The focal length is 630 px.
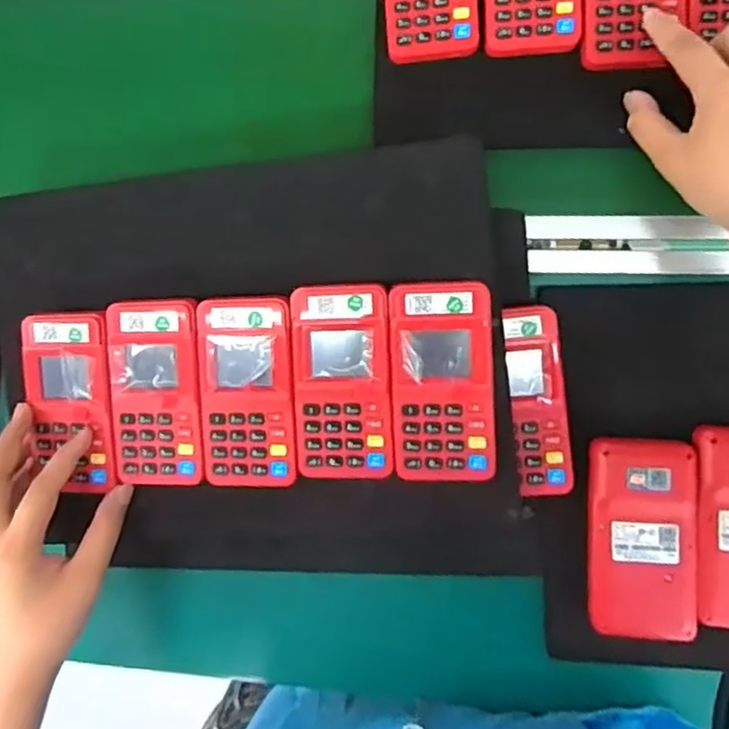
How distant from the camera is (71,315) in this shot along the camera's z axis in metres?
0.414

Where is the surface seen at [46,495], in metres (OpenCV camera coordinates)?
(-0.198, 0.080, 0.392)

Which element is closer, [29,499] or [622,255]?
[29,499]

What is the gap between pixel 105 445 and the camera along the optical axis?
42.4cm

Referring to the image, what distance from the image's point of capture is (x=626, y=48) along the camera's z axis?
40.0 centimetres

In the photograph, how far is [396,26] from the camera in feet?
1.342

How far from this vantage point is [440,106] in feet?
1.418

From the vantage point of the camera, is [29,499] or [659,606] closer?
[29,499]

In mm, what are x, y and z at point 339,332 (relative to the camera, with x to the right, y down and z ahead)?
(-16, -22, 396)

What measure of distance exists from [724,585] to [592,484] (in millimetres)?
94

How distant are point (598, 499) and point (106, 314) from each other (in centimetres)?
34.2

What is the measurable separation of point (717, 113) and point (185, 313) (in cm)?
34.0

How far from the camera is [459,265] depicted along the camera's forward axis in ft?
1.321

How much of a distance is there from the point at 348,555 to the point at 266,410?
0.120 m

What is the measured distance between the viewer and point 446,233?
0.401 metres

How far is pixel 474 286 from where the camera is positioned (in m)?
0.386

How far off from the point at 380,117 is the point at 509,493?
271mm

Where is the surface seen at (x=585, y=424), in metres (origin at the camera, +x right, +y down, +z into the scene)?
(0.146, 0.037, 0.441)

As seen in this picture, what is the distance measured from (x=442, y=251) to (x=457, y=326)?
5.2 centimetres

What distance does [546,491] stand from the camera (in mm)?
429
